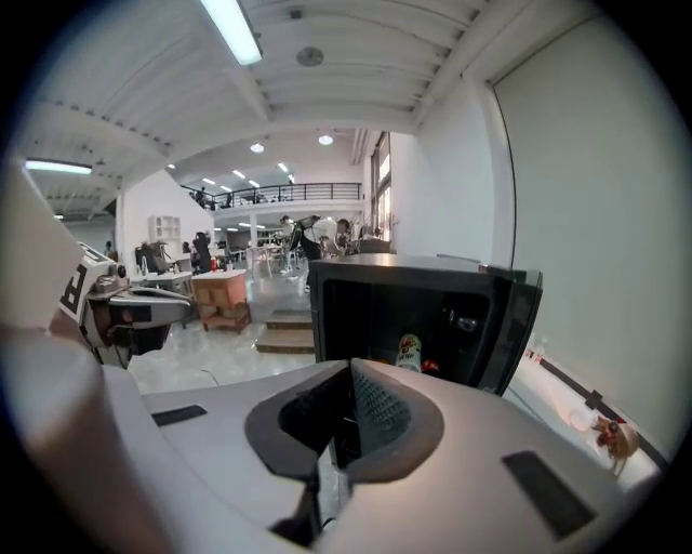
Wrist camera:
What is the true 3D distance from the can at column 408, row 352 to point column 412, row 222, in m? Round it.
2.3
How far off is the can at column 408, row 352 from whoever took this picture, in m? Round it.
0.5
What is the true 3D distance from point column 446, row 156 to point column 223, row 346, in m? Round it.
3.4
Measure how far point column 422, row 305 and point column 251, row 321 are from each other. I need it in m. Round it.
2.5
From where this photo was taken, how far away is point column 251, row 321, in m? Round it.
2.3
Which is closer: point column 422, row 305, point column 223, row 346?
point column 422, row 305
So how far away from us is point column 446, row 156 in this picture, in m? Round it.
1.4
How far is point column 243, row 271 from point column 279, row 353, in m? Round it.
1.3
